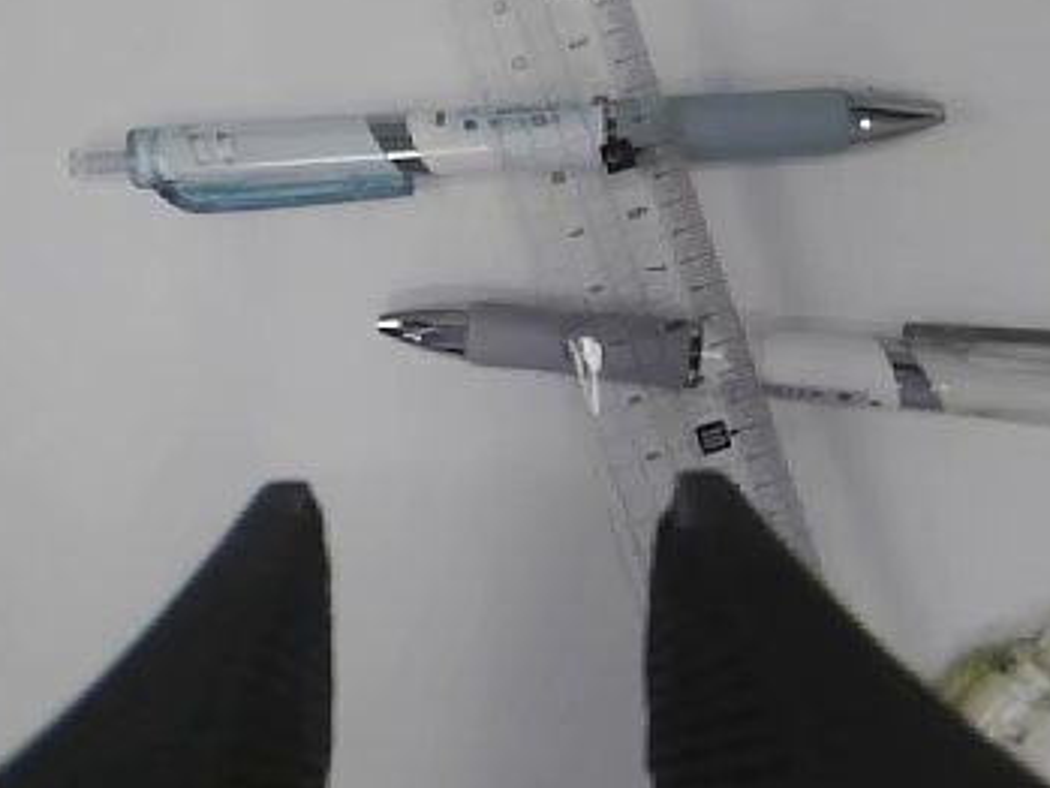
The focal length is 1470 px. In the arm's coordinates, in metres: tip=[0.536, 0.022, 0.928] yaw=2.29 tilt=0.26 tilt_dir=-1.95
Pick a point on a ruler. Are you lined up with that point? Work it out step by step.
Ruler: at (624, 254)
Where the gripper would land: (558, 205)
Offset right in the picture ≈ 0.011 m
Offset up in the picture ≈ -0.008 m
Picture right, in the arm's axes = (cos(yaw), sin(yaw)) = (cos(2.29), sin(2.29)) = (-0.659, 0.752)
Picture up, in the arm's axes = (-sin(yaw), cos(yaw)) = (-0.752, -0.659)
Move = offset right × picture right + offset up × picture up = 0.011 × (-0.659, 0.752) + (-0.008) × (-0.752, -0.659) = (-0.001, 0.014) m
New position = tip + move = (0.536, 0.022) + (-0.001, 0.014) = (0.535, 0.036) m
Length of the move = √((-0.001)² + 0.014²) = 0.014 m
Lined up (within 0.02 m)? 0.014 < 0.02, so yes
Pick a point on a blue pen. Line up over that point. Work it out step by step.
Blue pen: at (281, 157)
Where the gripper would land: (558, 205)
Offset right in the picture ≈ -0.047 m
Offset up in the picture ≈ 0.008 m
Picture right, in the arm's axes = (cos(yaw), sin(yaw)) = (cos(2.29), sin(2.29)) = (-0.659, 0.752)
Picture up, in the arm's axes = (-sin(yaw), cos(yaw)) = (-0.752, -0.659)
Move = offset right × picture right + offset up × picture up = -0.047 × (-0.659, 0.752) + 0.008 × (-0.752, -0.659) = (0.025, -0.041) m
New position = tip + move = (0.536, 0.022) + (0.025, -0.041) = (0.561, -0.019) m
Length of the move = √(0.025² + (-0.041)²) = 0.048 m
Lined up already (within 0.02 m)? 0.048 ≥ 0.02, so no
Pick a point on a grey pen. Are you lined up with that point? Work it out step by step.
Grey pen: at (849, 365)
Where the gripper would land: (558, 205)
Offset right in the picture ≈ 0.051 m
Offset up in the picture ≈ -0.027 m
Picture right, in the arm's axes = (cos(yaw), sin(yaw)) = (cos(2.29), sin(2.29)) = (-0.659, 0.752)
Picture up, in the arm's axes = (-sin(yaw), cos(yaw)) = (-0.752, -0.659)
Move = offset right × picture right + offset up × picture up = 0.051 × (-0.659, 0.752) + (-0.027) × (-0.752, -0.659) = (-0.013, 0.056) m
New position = tip + move = (0.536, 0.022) + (-0.013, 0.056) = (0.523, 0.078) m
Length of the move = √((-0.013)² + 0.056²) = 0.057 m
Lined up (within 0.02 m)? 0.057 ≥ 0.02, so no
